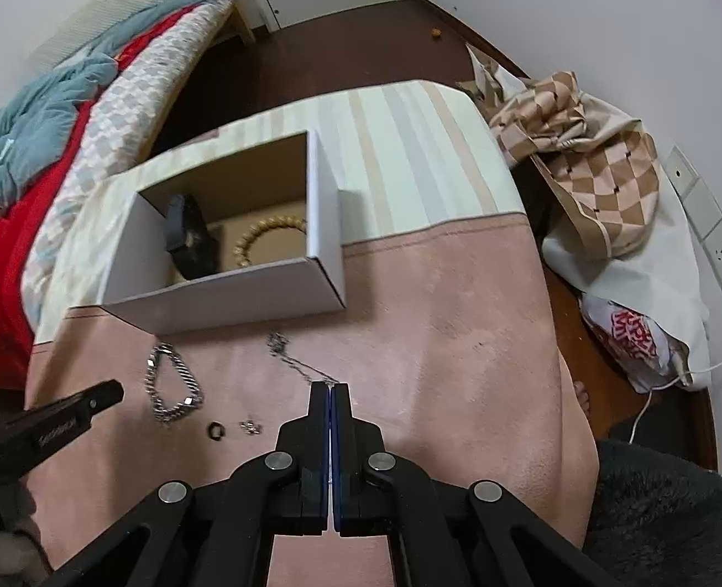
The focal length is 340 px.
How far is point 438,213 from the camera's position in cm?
25.9

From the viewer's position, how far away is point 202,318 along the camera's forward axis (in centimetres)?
23.6

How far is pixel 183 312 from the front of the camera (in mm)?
222

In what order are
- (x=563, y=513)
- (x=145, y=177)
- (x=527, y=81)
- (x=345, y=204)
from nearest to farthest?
(x=563, y=513)
(x=345, y=204)
(x=145, y=177)
(x=527, y=81)

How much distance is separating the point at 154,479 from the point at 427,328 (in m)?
0.241

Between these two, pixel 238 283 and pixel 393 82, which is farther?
pixel 393 82

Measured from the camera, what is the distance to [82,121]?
1.691 ft

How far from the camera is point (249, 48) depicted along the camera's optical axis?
63.62 inches

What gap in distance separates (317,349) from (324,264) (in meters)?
0.068

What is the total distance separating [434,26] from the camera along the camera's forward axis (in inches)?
52.34

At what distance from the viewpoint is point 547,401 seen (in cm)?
18.6

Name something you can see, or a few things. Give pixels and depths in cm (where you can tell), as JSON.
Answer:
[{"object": "small earring", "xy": [251, 427], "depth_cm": 21.3}, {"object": "black watch", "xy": [188, 245], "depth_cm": 24.6}, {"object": "power strip", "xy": [718, 245]}, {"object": "wooden bead bracelet", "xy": [265, 239]}, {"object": "open cardboard box", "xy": [243, 300], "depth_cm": 21.5}, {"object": "thin silver necklace", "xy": [296, 358]}]

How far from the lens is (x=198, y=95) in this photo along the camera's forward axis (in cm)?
142.9

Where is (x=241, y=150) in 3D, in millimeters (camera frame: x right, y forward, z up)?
(-92, 241, 114)

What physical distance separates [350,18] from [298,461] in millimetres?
2249

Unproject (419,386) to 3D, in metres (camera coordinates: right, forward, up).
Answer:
(0.037, 0.207, -0.058)

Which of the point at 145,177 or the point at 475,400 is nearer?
the point at 475,400

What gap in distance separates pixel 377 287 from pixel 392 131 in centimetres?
17.2
